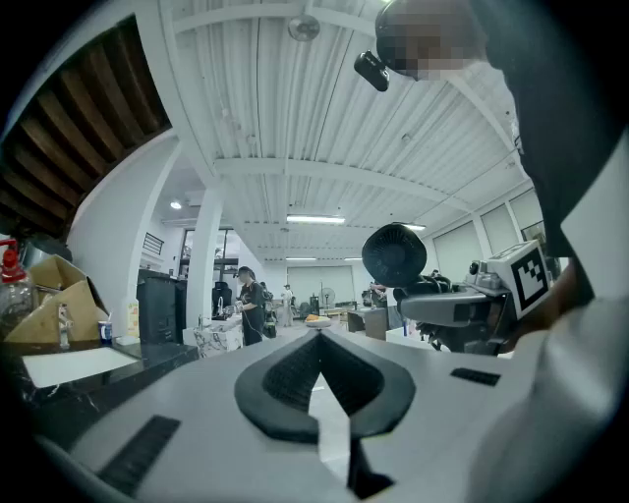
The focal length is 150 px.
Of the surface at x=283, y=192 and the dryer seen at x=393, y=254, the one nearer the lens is the dryer seen at x=393, y=254.
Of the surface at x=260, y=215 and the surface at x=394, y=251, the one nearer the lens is the surface at x=394, y=251.
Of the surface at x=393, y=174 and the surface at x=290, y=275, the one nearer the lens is the surface at x=393, y=174.
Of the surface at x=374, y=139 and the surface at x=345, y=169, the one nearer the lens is the surface at x=374, y=139.
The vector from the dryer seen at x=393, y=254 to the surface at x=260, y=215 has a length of 3.55 m.
